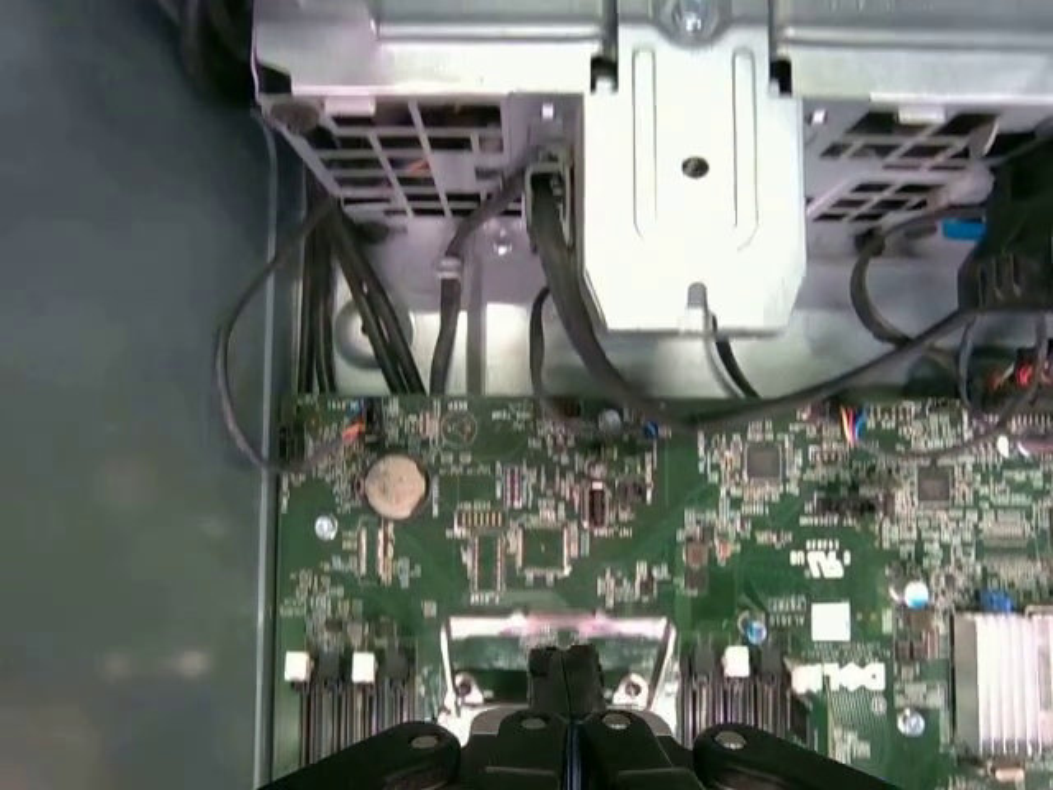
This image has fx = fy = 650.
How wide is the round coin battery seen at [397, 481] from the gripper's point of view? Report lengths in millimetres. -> 22 mm, roughly.
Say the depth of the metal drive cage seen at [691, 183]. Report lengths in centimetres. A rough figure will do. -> Estimated at 14 cm.
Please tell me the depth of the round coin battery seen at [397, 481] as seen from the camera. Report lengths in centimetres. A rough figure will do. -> 21 cm from the camera.
